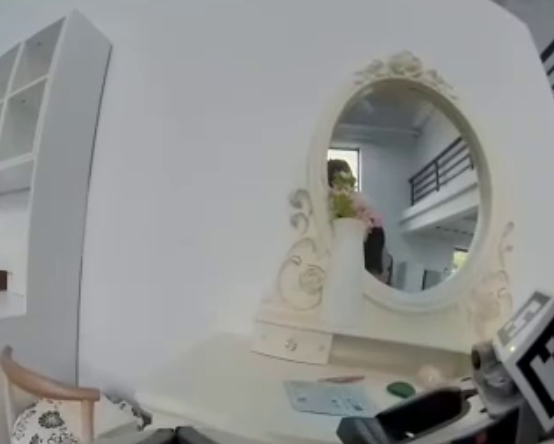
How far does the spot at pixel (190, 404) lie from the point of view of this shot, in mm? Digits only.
276

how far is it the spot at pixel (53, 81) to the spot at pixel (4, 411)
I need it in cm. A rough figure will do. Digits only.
109

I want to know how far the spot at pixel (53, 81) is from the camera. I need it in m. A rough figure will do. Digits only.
0.66

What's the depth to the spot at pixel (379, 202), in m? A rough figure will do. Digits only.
0.77

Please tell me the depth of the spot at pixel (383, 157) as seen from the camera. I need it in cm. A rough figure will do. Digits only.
79

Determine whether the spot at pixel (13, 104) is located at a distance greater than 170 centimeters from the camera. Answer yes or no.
no

